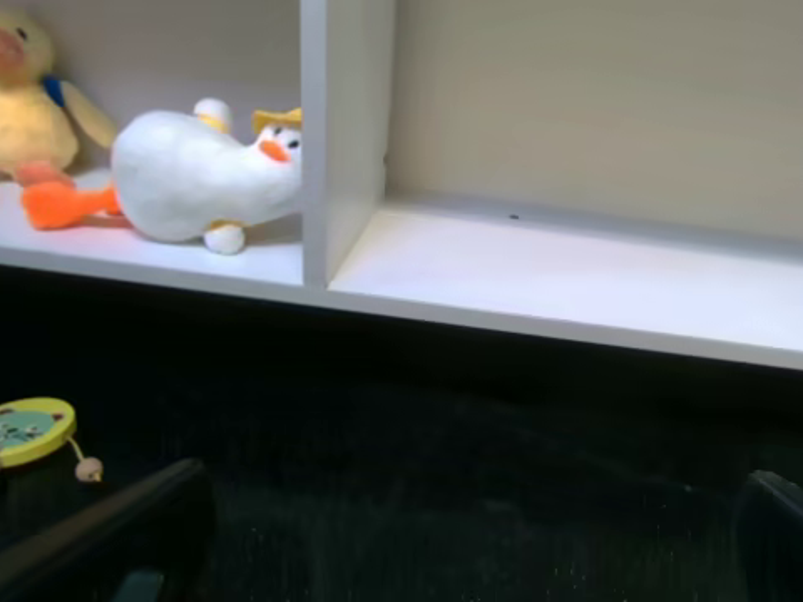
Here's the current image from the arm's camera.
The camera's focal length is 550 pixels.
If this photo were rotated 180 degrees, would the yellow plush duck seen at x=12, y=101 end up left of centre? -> no
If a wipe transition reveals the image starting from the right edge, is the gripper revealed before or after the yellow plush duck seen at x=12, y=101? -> before
